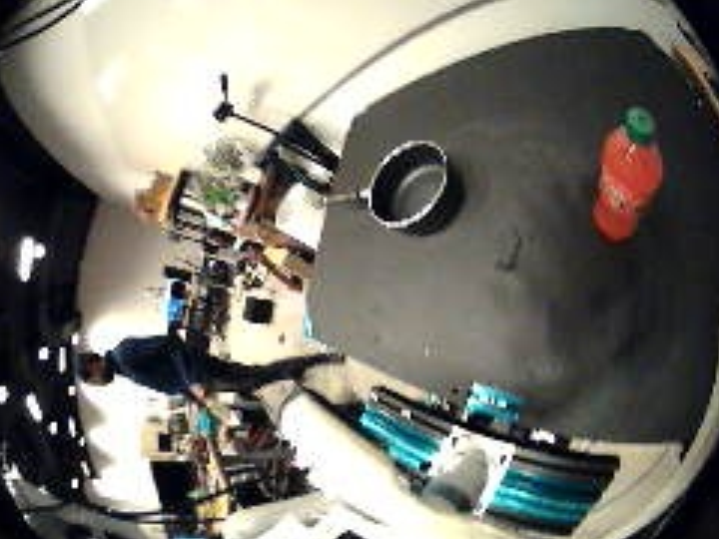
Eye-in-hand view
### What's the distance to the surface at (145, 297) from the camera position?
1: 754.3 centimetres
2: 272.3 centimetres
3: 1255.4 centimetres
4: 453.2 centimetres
4

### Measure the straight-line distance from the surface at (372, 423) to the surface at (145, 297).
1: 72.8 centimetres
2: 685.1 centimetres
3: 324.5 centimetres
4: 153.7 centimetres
2

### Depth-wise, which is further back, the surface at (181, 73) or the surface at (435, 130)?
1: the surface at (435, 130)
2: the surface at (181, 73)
2

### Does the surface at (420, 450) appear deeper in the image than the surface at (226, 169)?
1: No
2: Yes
1

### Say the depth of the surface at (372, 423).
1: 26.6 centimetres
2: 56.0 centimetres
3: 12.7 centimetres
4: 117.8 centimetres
2

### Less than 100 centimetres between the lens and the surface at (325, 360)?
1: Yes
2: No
2

